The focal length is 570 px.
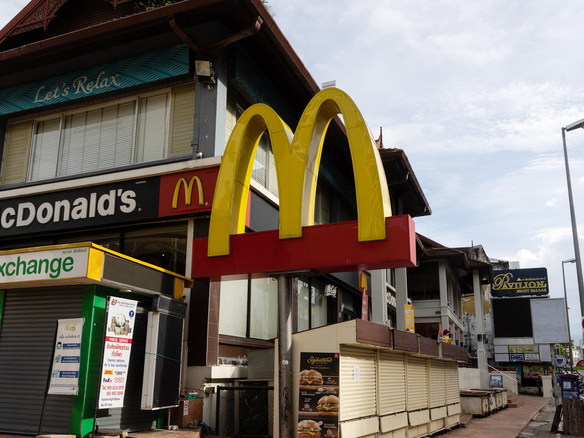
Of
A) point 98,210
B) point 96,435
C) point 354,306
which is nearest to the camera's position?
point 96,435

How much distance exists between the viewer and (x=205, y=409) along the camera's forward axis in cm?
1240

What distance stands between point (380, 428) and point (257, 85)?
30.9ft

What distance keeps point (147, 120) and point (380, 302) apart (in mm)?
14642

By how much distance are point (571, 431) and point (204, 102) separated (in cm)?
1455

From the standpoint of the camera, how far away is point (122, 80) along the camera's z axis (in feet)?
49.4

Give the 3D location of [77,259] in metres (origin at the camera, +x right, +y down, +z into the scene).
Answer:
(-3.90, 0.74, 10.34)

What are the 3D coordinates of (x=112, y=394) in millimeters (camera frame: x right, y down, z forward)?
(-3255, 3184, 10315)

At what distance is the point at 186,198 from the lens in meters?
13.4

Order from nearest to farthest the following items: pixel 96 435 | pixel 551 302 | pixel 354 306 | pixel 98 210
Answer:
pixel 96 435 → pixel 98 210 → pixel 354 306 → pixel 551 302

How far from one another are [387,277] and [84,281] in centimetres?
2034

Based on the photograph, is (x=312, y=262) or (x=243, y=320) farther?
(x=243, y=320)

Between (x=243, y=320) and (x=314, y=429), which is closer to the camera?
(x=314, y=429)

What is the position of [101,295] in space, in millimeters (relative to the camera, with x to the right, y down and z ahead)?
(-3656, 1469, 10916)

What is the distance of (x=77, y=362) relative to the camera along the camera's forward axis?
10282 mm

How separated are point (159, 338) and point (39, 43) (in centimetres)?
882

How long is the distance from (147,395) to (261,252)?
3524 mm

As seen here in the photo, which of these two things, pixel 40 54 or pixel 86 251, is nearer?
pixel 86 251

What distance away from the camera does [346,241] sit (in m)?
10.4

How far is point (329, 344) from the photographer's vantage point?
10.9 m

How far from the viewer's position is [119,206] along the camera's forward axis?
46.7ft

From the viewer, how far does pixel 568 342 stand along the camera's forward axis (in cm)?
5523

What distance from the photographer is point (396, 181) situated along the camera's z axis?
25.8 meters
